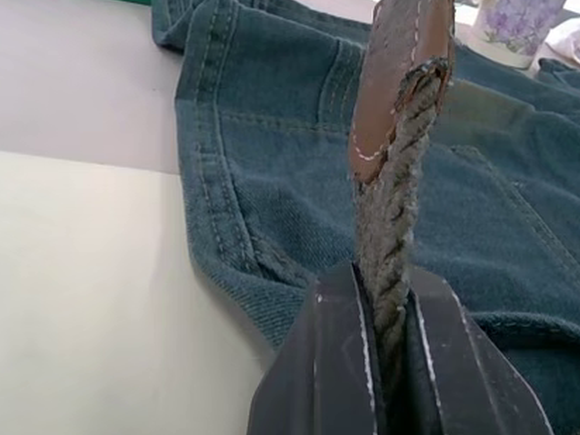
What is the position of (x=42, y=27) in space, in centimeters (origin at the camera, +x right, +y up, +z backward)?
(-13.0, 10.0, -30.6)

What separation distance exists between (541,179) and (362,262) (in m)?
0.23

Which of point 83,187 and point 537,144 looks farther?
point 537,144

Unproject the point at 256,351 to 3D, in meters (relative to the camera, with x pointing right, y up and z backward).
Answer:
(-0.009, -0.037, -0.151)

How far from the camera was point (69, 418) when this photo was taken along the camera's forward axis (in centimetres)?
12.3

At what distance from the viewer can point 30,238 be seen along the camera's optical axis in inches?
6.63

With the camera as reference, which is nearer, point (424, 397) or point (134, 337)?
point (424, 397)

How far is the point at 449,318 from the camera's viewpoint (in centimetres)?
6.9

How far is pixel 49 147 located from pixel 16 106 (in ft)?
0.12

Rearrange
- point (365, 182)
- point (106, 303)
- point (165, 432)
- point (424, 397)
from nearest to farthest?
1. point (424, 397)
2. point (365, 182)
3. point (165, 432)
4. point (106, 303)

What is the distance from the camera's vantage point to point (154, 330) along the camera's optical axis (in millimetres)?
150

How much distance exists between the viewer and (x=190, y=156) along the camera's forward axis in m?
0.22

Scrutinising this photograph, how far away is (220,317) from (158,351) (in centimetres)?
2.1

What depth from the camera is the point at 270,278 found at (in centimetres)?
17.1

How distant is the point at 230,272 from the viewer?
0.17 metres

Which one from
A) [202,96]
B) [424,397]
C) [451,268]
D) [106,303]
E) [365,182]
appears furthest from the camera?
[202,96]

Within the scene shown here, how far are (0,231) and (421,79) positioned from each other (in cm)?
14.0

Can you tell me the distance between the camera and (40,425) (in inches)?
4.72

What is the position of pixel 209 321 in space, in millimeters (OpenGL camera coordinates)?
(-23, -30, -156)

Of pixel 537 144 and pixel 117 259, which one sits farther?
pixel 537 144

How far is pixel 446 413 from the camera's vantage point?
0.187 ft
